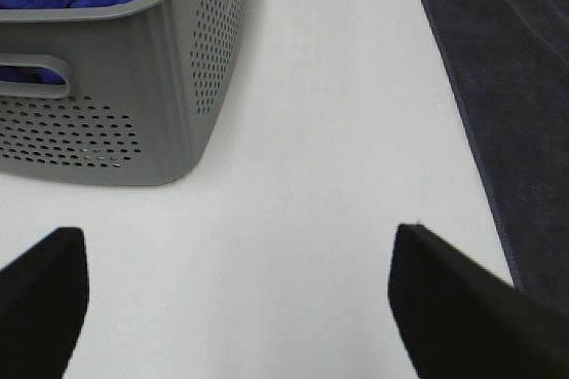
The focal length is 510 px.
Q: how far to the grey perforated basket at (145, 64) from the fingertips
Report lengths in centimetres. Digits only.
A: 21.5
